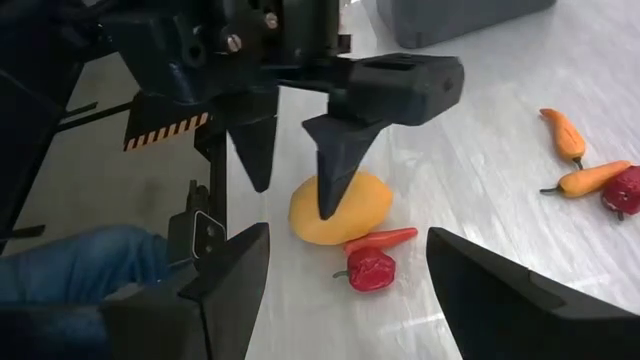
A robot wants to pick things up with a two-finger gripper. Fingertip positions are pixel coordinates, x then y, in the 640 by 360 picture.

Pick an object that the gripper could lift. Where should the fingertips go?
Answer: [[537, 144], [581, 129]]

